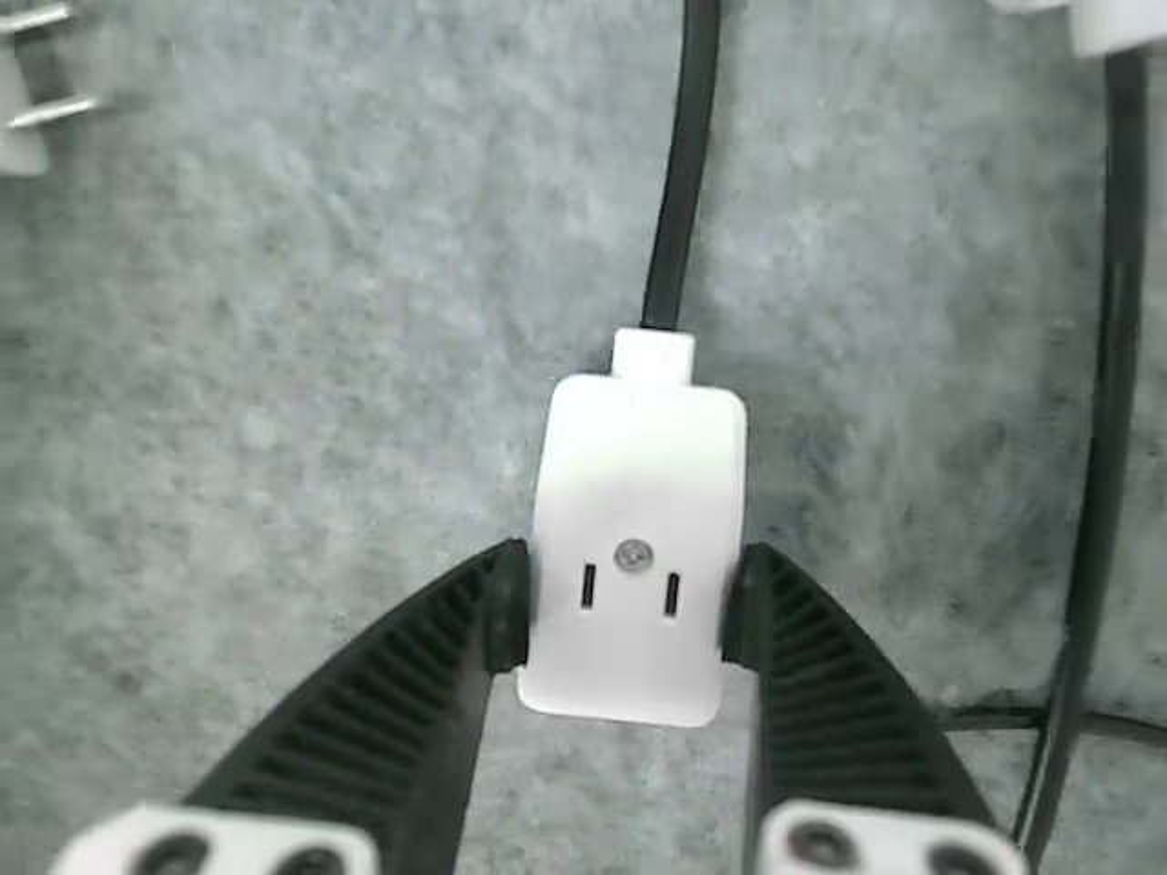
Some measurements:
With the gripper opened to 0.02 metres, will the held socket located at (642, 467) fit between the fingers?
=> No.
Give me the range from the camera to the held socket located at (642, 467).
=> ~0.118 metres.
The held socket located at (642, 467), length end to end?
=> ~0.057 metres.
